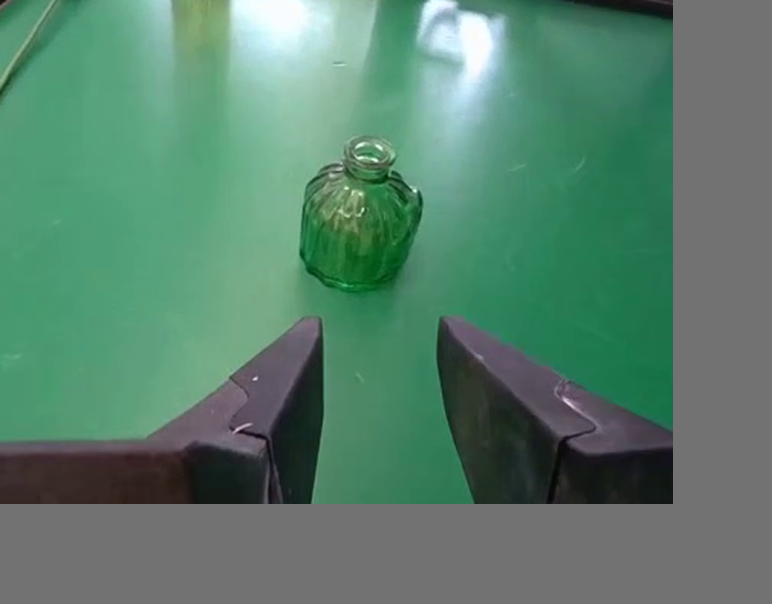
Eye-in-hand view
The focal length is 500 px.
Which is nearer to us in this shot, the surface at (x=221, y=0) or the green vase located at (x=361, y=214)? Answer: green vase located at (x=361, y=214)
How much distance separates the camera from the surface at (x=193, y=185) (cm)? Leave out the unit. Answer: 33.2
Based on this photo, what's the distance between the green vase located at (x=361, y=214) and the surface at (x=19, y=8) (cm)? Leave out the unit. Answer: 40.3
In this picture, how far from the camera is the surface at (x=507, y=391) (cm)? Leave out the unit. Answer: 7.2
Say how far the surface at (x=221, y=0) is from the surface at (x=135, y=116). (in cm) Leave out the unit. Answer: 19.6
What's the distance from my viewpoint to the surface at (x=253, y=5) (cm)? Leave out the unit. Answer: 49.1
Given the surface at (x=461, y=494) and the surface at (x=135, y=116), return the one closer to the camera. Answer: surface at (x=461, y=494)
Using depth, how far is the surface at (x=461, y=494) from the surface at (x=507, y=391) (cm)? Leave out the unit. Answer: 18.4
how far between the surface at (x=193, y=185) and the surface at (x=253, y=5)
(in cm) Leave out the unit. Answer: 25.7
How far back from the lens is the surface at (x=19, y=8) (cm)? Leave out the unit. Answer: 44.2
